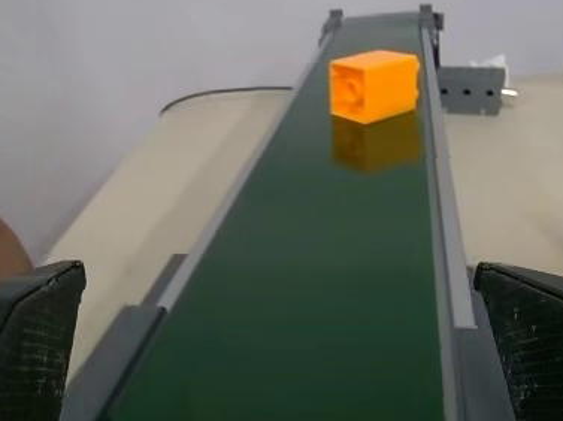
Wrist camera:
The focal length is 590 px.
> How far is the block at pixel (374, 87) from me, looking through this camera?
Roughly 0.313 metres
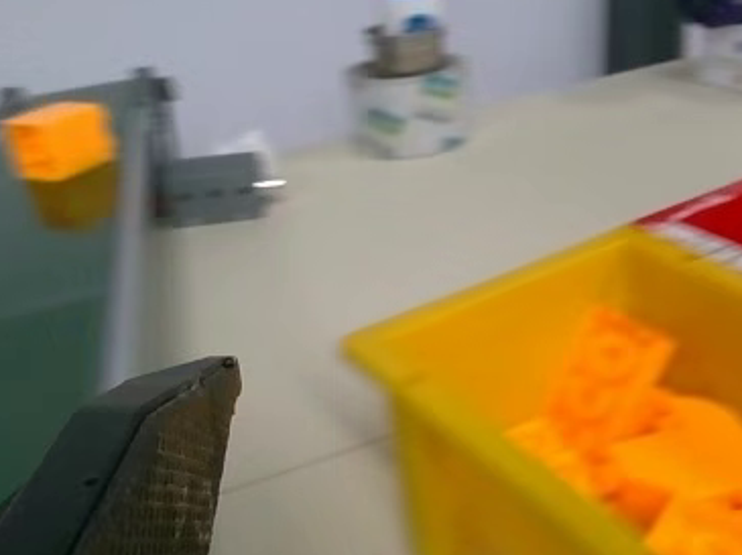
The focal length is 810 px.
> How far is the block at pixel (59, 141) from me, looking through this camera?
Roughly 0.427 metres
